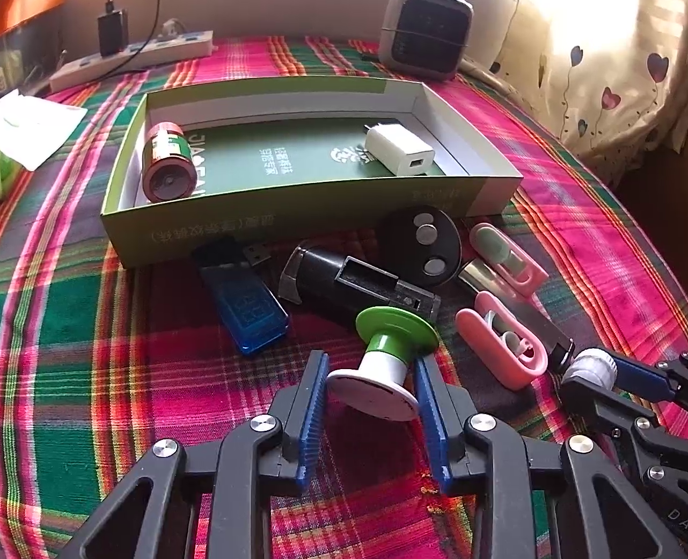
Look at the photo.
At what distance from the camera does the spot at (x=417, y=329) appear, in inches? 4.5in
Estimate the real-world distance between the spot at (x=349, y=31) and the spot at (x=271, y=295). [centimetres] 58.4cm
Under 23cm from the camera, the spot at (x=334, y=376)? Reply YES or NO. YES
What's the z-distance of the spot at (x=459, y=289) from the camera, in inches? 6.6in
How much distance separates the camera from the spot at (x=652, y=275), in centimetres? 21.8cm
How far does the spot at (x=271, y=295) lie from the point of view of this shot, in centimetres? 13.0cm
